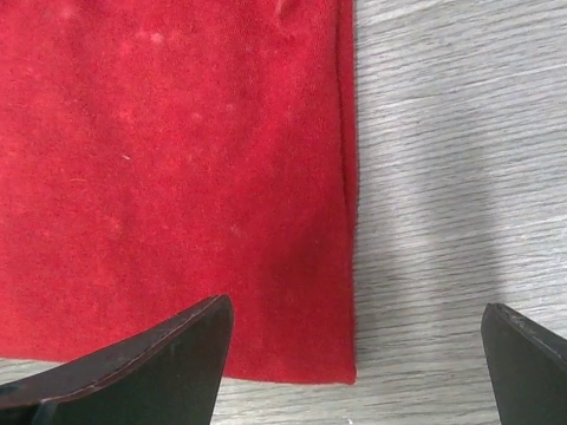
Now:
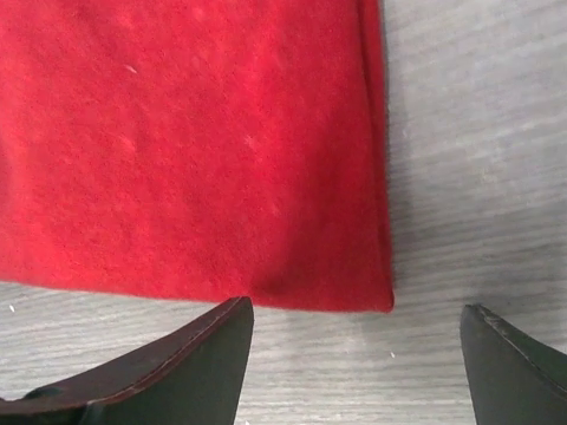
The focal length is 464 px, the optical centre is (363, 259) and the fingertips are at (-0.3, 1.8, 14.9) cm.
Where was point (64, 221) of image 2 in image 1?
[34, 291]
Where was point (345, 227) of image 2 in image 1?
[320, 310]
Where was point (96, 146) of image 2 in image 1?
[80, 223]
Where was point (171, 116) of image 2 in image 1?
[161, 201]
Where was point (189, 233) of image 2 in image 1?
[168, 309]
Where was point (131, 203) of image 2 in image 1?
[110, 278]
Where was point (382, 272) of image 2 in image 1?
[349, 348]
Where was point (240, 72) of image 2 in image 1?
[231, 170]
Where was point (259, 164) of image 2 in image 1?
[243, 251]
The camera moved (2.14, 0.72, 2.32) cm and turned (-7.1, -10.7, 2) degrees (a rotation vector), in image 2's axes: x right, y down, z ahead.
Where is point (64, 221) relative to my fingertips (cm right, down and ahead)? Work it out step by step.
In image 1: (34, 291)
Lens distortion: small
With the camera's turn undone = (34, 291) rotated by (7.1, 10.7, -2) degrees = (151, 242)
Parallax in x = 151 - 64 = 87 px
Pixels from centre = 151 - 363 = -212 px
Depth = (focal length × move right - pixels from centre × move ahead) / parallax = (464 × 2.14 - (-212) × 2.32) / 87 = (992.96 - (-491.84)) / 87 = 1484.8 / 87 = 17.1 cm
Right of the camera = (x - centre x) × depth / focal length = (64 - 363) × 17.1 / 464 = -11.0 cm
Down from the camera = (y - centre y) × depth / focal length = (221 - 259) × 17.1 / 464 = -1.4 cm
Offset = (right, down, depth) - fingertips = (-11.0, -1.4, 17.1) - (-0.3, 1.8, 14.9) = (-10.7, -3.2, 2.2) cm
Is that point where the fingertips would close? no
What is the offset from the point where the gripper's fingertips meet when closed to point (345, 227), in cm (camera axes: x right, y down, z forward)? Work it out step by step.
In image 1: (320, 310)
Lens distortion: small
With the camera's turn undone = (320, 310) rotated by (7.1, 10.7, -2) degrees = (408, 252)
Parallax in x = 408 - 345 = 63 px
Pixels from centre = 408 - 363 = 45 px
Depth = (focal length × move right - pixels from centre × move ahead) / parallax = (464 × 2.14 - 45 × 2.32) / 63 = (992.96 - 104.4) / 63 = 888.56 / 63 = 14.1 cm
Right of the camera = (x - centre x) × depth / focal length = (345 - 363) × 14.1 / 464 = -0.5 cm
Down from the camera = (y - centre y) × depth / focal length = (227 - 259) × 14.1 / 464 = -1.0 cm
Offset = (right, down, depth) - fingertips = (-0.5, -1.0, 14.1) - (-0.3, 1.8, 14.9) = (-0.2, -2.8, -0.8) cm
Is that point where the fingertips would close? no
